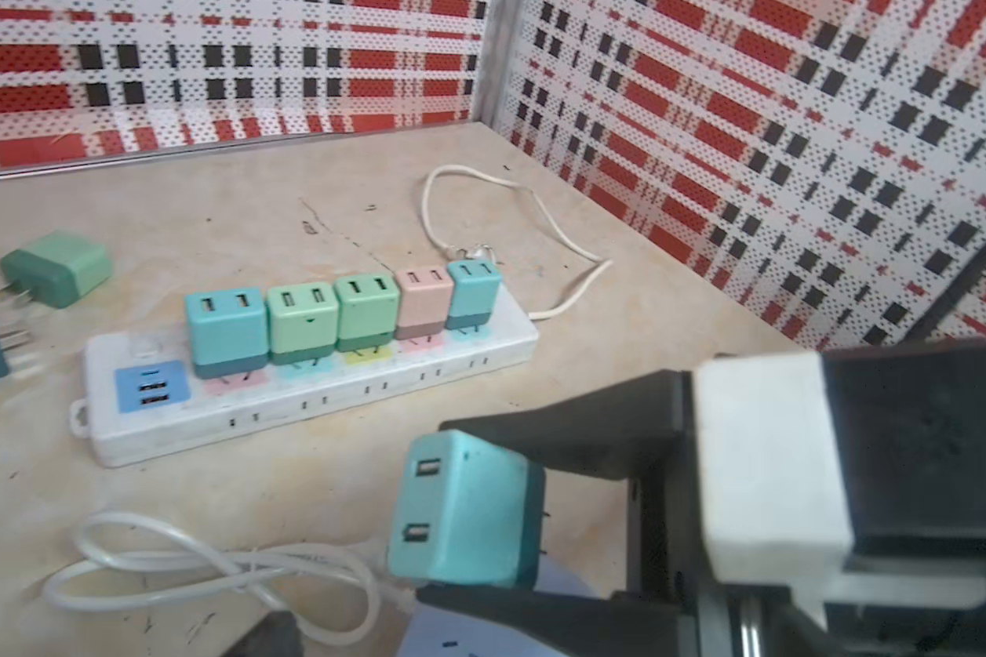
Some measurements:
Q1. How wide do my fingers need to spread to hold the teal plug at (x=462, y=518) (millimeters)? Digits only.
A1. 47

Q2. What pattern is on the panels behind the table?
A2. They have a red, white and black plaid pattern.

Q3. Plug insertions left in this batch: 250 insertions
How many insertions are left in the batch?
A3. There are 250 insertions left in the batch.

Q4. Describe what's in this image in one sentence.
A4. A gripper holds a light blue USB charger over a beige tabletop, near a white power strip with a row of pastel chargers on it and a red, white and black plaid backdrop behind.

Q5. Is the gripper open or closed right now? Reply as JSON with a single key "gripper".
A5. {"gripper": "closed on an object"}

